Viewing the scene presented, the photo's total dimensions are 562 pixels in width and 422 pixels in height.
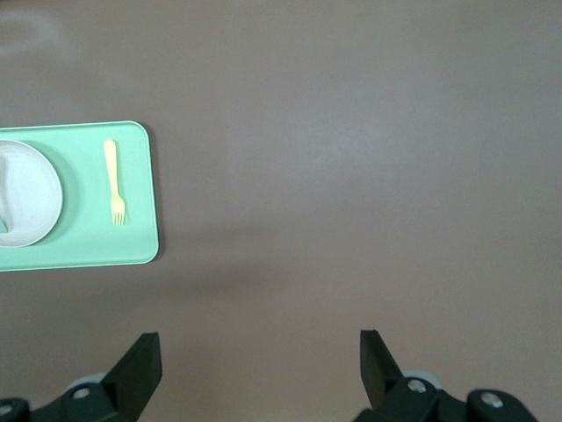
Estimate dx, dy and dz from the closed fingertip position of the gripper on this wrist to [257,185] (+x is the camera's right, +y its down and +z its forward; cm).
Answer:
(-3.7, -10.9, 47.1)

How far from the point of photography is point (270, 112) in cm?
62.0

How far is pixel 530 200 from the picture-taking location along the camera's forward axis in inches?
25.04

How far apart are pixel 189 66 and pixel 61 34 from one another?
23.7cm

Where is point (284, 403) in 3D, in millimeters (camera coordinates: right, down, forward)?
(4, 385, 683)

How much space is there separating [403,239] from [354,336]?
0.697 ft

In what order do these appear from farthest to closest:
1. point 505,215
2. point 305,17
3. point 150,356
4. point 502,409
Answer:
1. point 505,215
2. point 305,17
3. point 150,356
4. point 502,409

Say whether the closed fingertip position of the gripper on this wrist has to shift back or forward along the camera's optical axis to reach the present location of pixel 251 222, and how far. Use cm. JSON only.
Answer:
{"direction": "forward", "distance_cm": 47.9}

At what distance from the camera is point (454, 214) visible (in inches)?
25.18

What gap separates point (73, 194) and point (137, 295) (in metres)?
0.226

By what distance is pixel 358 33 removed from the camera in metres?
0.604

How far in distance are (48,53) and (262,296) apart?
59.5 cm

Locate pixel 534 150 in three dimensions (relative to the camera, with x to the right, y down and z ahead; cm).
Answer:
(46.7, -11.5, 62.6)

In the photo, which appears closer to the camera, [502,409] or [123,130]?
[502,409]

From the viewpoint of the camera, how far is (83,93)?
0.616 m

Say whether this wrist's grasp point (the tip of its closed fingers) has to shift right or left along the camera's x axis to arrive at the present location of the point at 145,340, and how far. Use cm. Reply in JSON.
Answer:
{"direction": "left", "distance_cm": 4.6}

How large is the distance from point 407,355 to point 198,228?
48.2 centimetres

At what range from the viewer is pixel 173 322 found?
0.665 m

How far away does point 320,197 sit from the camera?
637 millimetres

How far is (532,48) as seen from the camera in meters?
0.605

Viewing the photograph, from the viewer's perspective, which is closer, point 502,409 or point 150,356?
point 502,409

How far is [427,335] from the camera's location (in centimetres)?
66.6

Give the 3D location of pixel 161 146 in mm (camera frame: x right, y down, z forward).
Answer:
(-226, -122, 627)

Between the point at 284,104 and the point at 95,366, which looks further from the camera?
the point at 95,366

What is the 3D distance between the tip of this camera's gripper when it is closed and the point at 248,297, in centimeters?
50.9

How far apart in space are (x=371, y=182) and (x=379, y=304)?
0.238 m

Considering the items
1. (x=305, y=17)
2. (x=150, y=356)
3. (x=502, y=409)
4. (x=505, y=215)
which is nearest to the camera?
(x=502, y=409)
